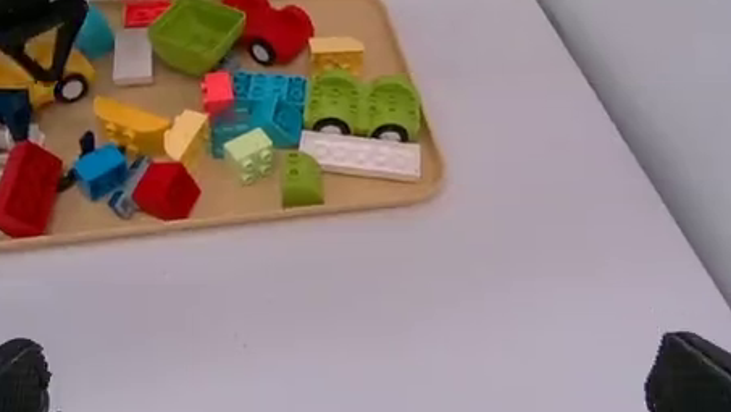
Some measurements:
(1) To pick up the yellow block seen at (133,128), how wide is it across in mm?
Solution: 29
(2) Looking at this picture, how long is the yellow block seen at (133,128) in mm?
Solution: 51
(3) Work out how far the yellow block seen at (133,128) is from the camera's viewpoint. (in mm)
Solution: 469
